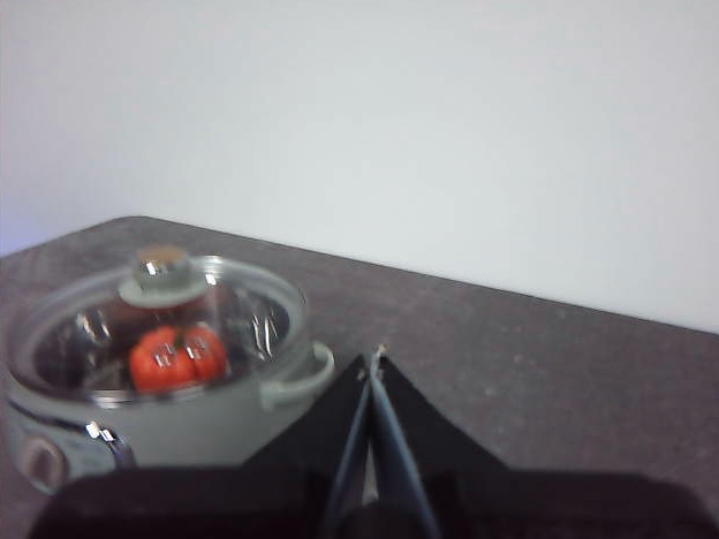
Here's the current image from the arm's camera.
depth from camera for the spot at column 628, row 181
About 0.708 m.

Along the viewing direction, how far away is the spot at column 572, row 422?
I'd say 0.547 m.

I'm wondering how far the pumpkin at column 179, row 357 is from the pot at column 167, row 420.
Straight line: 0.108 m.

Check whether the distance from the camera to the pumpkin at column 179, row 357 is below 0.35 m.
no

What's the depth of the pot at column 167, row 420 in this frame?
I'd estimate 0.361 m.

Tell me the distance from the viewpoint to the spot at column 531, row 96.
Roughly 0.719 m.

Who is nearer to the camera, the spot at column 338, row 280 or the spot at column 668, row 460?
Pretty sure it's the spot at column 668, row 460.

